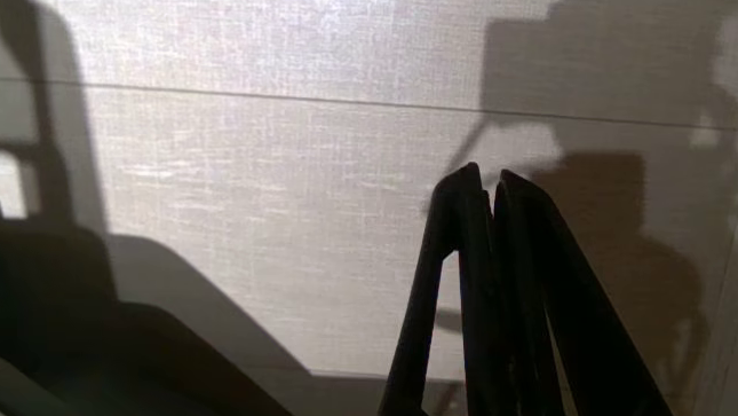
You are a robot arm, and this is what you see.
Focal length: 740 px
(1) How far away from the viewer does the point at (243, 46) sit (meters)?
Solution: 0.454
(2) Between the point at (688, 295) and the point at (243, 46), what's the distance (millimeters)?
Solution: 329
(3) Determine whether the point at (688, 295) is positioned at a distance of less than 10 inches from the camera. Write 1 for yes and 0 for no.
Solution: 0
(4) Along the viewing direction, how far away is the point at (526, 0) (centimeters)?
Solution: 42.6
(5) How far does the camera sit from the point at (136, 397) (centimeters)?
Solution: 48.1
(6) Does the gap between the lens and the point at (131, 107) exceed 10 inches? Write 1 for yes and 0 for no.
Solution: 1
